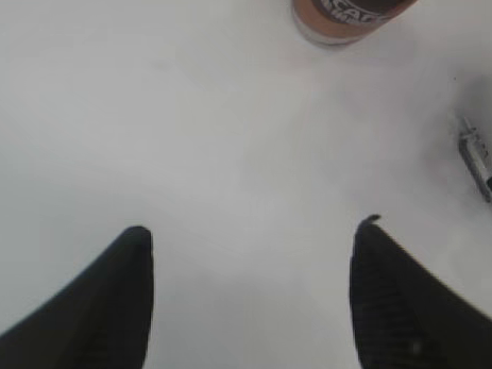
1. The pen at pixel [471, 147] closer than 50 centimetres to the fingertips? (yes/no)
Yes
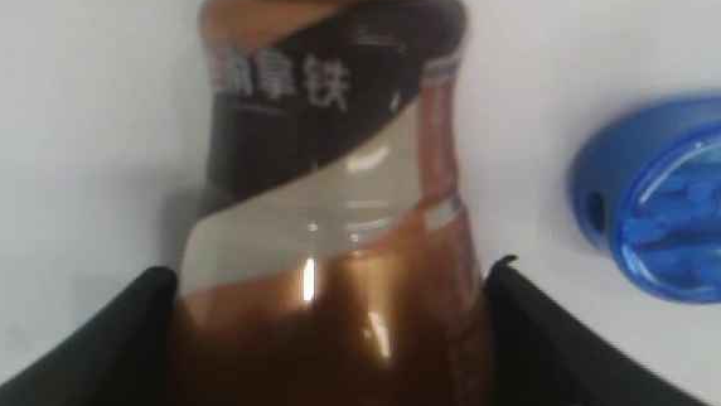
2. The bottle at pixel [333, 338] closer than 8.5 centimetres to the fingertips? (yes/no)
Yes
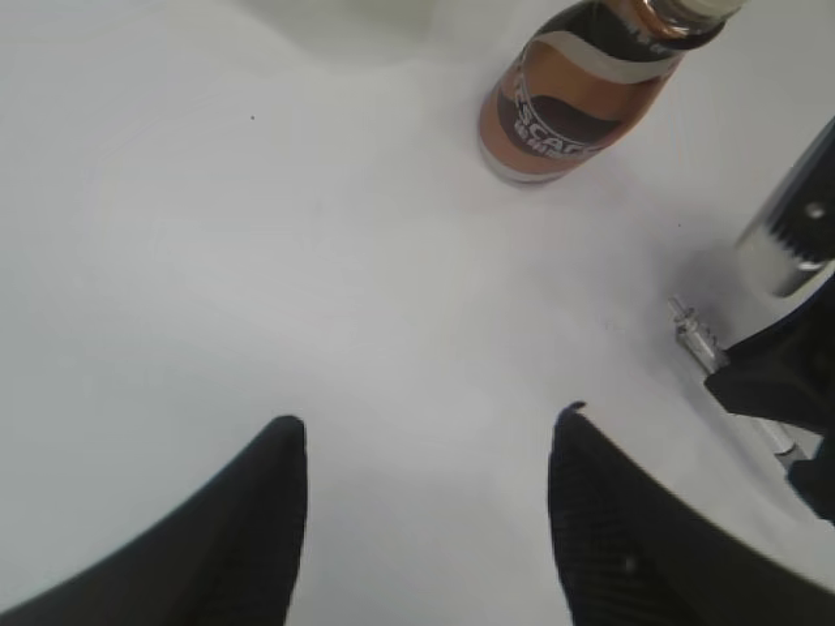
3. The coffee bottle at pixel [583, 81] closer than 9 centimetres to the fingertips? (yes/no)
No
